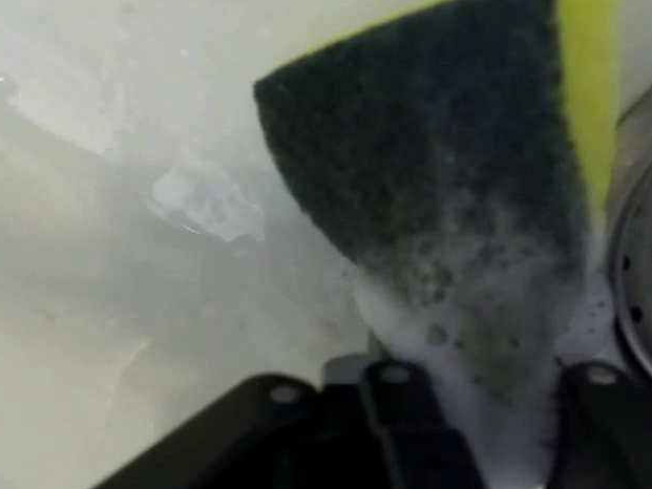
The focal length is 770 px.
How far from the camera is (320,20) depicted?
165 millimetres

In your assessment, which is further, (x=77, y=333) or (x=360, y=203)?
(x=77, y=333)

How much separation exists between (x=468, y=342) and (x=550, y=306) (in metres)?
0.017

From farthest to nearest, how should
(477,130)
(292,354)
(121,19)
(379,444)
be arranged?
(292,354) > (121,19) > (477,130) > (379,444)

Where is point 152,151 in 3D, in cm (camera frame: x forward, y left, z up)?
(17.5, 4.0, 2.1)

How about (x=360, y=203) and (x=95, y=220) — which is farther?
(x=95, y=220)

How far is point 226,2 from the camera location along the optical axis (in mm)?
165

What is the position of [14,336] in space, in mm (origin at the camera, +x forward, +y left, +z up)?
(191, 79, -23)

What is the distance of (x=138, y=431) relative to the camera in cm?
19.6

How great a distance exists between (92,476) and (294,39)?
12.4 cm

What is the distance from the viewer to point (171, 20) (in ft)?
0.547

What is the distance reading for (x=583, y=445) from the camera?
0.122 metres

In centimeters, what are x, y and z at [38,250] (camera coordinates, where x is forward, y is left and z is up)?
(18.4, 7.0, -0.1)

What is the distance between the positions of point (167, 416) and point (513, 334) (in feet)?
0.314

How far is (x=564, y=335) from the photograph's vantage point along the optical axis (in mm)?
144

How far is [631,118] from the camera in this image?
0.564 feet

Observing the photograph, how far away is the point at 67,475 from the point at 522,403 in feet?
0.408

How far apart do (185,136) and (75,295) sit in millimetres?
49

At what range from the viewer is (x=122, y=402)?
19.4 centimetres

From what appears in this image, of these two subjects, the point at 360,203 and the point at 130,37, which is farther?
the point at 130,37

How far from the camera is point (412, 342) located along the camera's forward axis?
0.140m

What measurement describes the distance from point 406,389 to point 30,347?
0.110m

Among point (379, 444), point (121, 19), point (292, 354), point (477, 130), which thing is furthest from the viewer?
point (292, 354)
